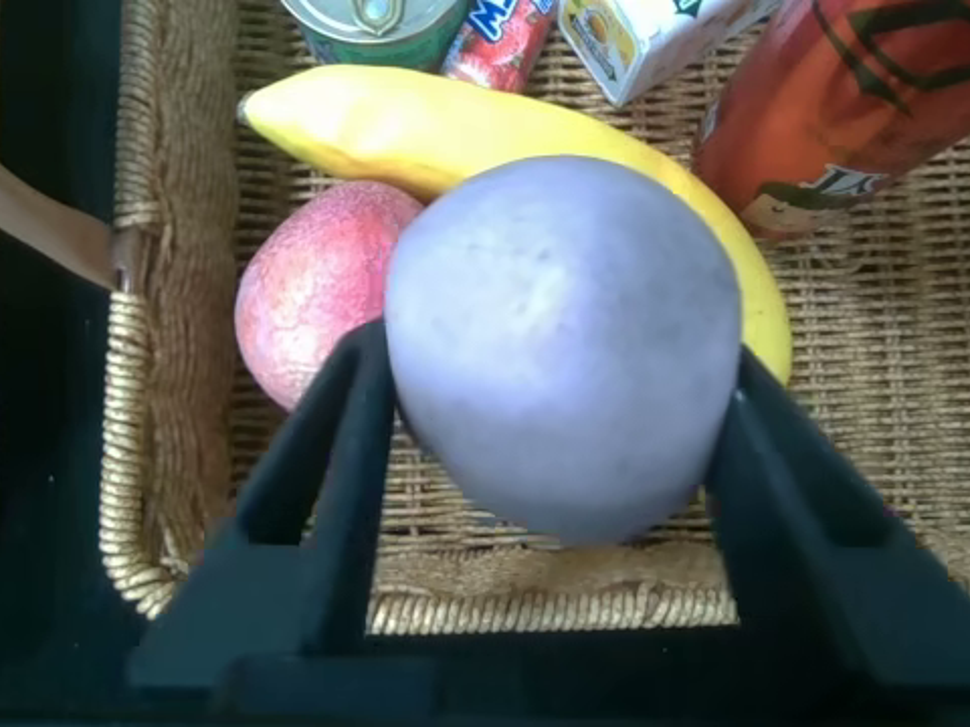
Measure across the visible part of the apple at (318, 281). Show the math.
True size ≈ 6.3 cm
Edges: (245, 360), (402, 192)
Size in pixels = √((402 - 245)² + (360 - 192)²) = 230 px
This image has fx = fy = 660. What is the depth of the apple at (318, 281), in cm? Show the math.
Distance from the camera = focal length · true size / size in pixels = 660 · 6.3 / 230 = 18.1 cm
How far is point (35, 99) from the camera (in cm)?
24.3
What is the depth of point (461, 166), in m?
0.19
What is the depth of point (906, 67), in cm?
13.4
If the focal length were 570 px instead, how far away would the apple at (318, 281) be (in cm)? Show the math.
Distance from the camera = focal length · true size / size in pixels = 570 · 6.3 / 230 = 15.6 cm
